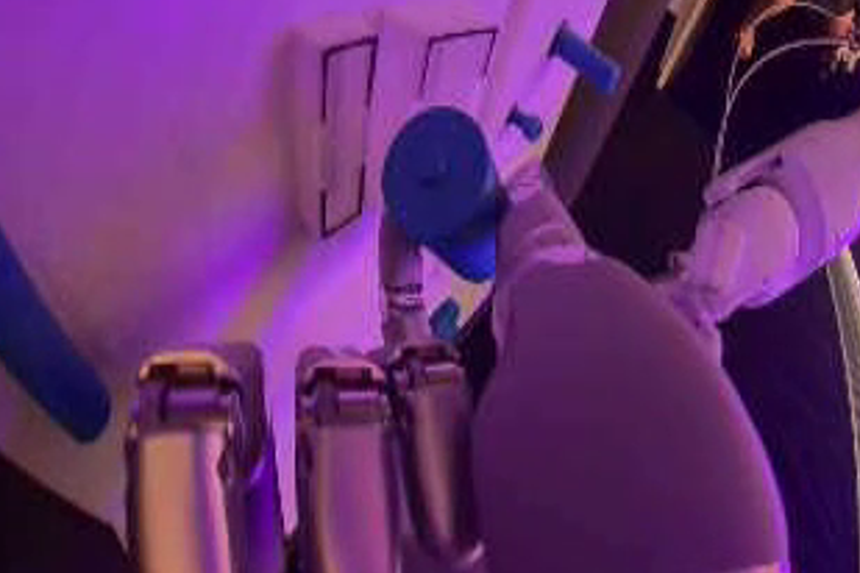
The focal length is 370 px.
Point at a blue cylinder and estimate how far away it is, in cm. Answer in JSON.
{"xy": [566, 45], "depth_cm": 20.0}
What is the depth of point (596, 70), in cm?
19.8
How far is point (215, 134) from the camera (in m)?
0.078
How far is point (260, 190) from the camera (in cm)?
10.1
